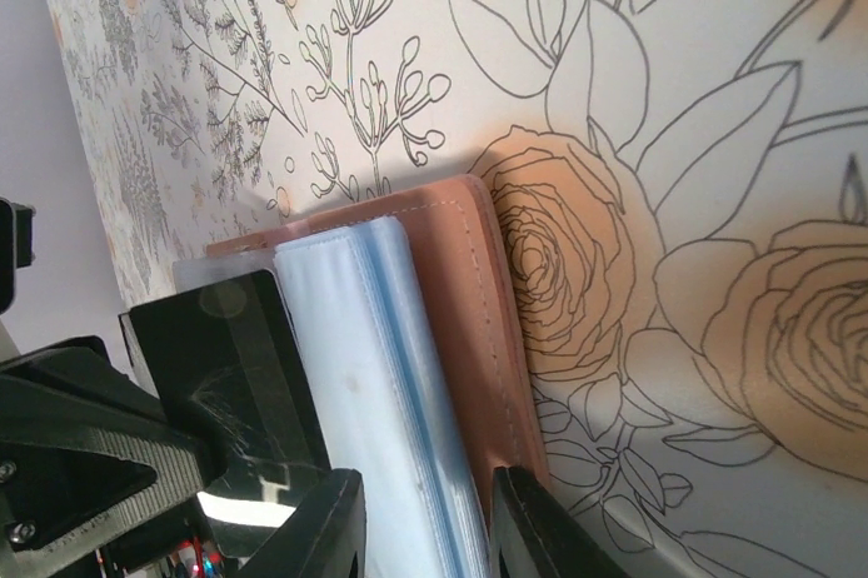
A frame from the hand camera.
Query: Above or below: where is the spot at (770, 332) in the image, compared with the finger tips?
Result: Above
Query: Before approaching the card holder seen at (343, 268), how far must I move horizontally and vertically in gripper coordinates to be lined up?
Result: Left 0.018 metres, then up 0.034 metres
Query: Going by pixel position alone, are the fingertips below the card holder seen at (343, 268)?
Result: Yes
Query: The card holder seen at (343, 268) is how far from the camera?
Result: 0.101 metres
